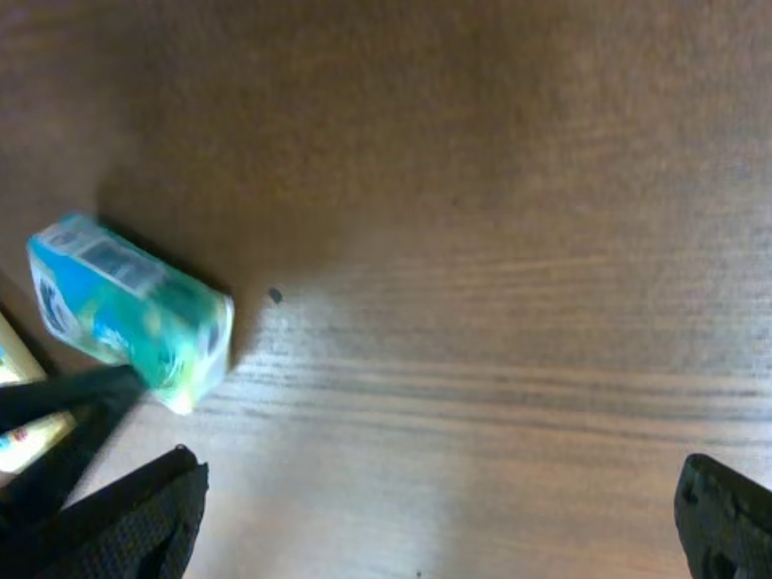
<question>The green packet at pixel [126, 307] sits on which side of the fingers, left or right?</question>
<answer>left</answer>
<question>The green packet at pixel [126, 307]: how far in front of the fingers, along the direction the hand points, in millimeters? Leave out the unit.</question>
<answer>97</answer>
